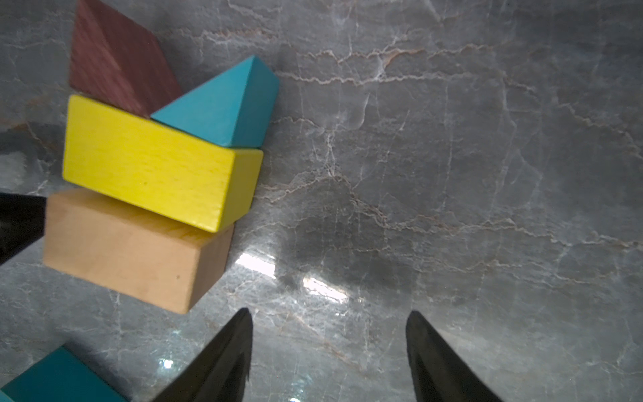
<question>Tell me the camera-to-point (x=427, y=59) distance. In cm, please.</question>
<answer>9.5 cm.</answer>
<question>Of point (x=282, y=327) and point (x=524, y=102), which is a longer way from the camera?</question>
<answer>Point (x=282, y=327).</answer>
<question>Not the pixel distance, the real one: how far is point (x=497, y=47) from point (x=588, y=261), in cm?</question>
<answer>10.1 cm.</answer>
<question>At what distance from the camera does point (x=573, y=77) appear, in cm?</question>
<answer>9.3 cm.</answer>
